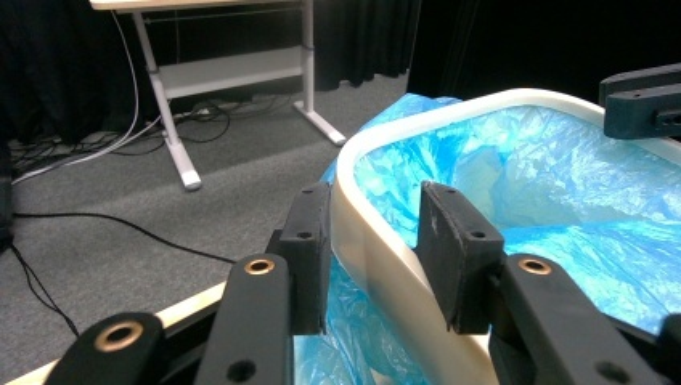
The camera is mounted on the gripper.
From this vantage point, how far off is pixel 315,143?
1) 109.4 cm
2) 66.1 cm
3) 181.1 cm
3)
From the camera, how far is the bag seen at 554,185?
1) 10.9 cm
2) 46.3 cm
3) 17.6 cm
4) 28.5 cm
3)
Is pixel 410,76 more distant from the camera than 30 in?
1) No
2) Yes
2)
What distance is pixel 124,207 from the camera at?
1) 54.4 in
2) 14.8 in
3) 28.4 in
1)
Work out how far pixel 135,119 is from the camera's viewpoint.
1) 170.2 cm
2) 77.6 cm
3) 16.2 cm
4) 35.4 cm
1)
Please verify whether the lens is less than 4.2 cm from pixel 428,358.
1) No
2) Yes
1)
